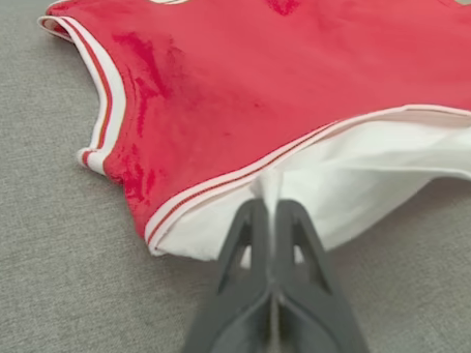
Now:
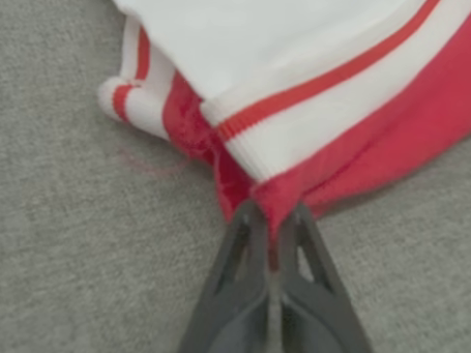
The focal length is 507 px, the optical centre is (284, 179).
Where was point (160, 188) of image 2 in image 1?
[111, 211]
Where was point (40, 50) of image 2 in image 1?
[51, 146]
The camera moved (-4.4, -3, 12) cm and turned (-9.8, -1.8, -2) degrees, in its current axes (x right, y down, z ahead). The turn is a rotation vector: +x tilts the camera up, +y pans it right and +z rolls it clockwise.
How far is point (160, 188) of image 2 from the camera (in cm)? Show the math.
In image 1: (111, 211)
Lens distortion: small
Without the rotation = (111, 211) rotated by (9.8, 1.8, 2) degrees = (128, 118)
Shift in y = 118 − 188 = -70 px
Pixels from centre = 118 − 179 = -61 px
Depth = (focal length × move down − pixels from centre × move ahead) / shift = (507 × (-3) − (-61) × 12) / (-70) = (-1521 − (-732)) / (-70) = -789 / (-70) = 11.3 cm
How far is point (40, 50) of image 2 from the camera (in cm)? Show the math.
In image 1: (51, 146)
Lens distortion: small
Without the rotation = (51, 146) rotated by (9.8, 1.8, 2) degrees = (67, 50)
Shift in x = 67 − 40 = 27 px
Pixels from centre = 67 − 284 = -217 px
Depth = (focal length × move right − pixels from centre × move ahead) / shift = (507 × (-4.4) − (-217) × 12) / 27 = (-2230.8 − (-2604)) / 27 = 373.2 / 27 = 13.8 cm
